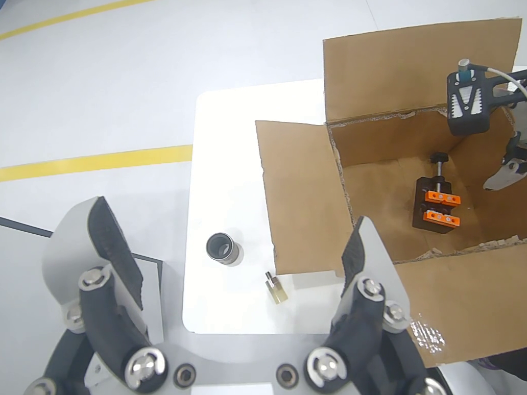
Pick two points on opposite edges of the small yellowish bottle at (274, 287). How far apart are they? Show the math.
Real span ~ 6.3 cm
Edges: (267, 272), (282, 301)
Span in pixels = sqrt((282 - 267)**2 + (301 - 272)**2) = 33 px
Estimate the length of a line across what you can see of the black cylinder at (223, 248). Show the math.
Real span ~ 4.8 cm
Edges: (214, 259), (232, 239)
Span in pixels = sqrt((232 - 214)**2 + (259 - 239)**2) = 27 px
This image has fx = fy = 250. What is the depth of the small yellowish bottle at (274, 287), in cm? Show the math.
Depth = focal length * real span / span in pixels = 250 * 6.3 / 33 = 47.7 cm
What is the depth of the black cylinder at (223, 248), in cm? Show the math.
Depth = focal length * real span / span in pixels = 250 * 4.8 / 27 = 44.4 cm
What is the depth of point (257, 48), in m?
1.53
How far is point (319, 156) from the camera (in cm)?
36.7
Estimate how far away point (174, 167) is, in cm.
129.7
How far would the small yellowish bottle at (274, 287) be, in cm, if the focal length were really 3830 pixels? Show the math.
Depth = focal length * real span / span in pixels = 3830 * 6.3 / 33 = 731.2 cm
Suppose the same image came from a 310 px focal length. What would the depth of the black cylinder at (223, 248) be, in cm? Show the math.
Depth = focal length * real span / span in pixels = 310 * 4.8 / 27 = 55.1 cm
